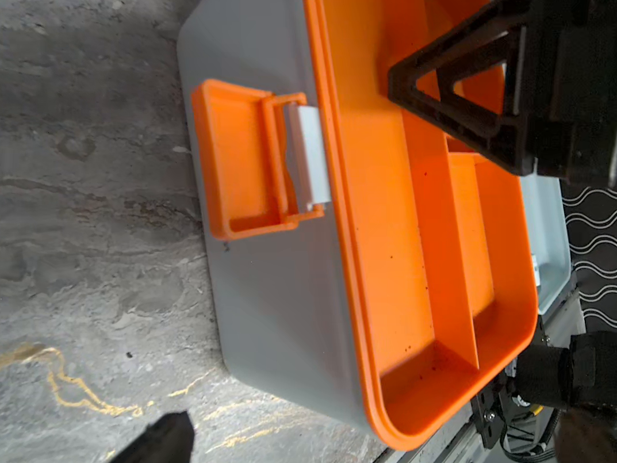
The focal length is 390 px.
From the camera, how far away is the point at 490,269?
0.787 ft

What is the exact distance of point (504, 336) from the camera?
220 mm

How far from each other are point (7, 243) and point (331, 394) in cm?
15.1

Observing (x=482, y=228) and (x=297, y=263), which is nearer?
(x=297, y=263)

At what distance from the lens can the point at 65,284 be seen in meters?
0.20

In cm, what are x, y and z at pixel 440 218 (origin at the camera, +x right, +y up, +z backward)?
(7.2, 0.7, -19.9)

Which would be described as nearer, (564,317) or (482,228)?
(482,228)

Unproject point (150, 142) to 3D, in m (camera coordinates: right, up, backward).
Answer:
(-0.083, 0.046, -0.229)

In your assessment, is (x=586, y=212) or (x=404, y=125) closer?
(x=404, y=125)

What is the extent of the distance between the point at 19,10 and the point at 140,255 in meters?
0.12

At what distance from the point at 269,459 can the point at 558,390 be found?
12.61 inches

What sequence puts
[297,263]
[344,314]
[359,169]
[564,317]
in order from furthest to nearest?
1. [564,317]
2. [359,169]
3. [297,263]
4. [344,314]

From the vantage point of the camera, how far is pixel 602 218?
1.872ft

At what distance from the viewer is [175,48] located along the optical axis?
9.52 inches

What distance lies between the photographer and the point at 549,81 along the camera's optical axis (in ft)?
0.45

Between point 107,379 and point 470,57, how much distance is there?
0.23 metres

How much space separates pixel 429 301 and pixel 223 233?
0.13 meters

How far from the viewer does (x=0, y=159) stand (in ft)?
0.64

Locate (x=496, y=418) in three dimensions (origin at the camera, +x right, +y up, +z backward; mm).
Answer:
(206, -191, -396)

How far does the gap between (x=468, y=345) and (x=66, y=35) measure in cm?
25.0

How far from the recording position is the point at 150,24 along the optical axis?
9.25 inches

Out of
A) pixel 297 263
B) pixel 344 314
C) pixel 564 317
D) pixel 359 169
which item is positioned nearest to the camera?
pixel 344 314

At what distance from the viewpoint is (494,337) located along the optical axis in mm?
220
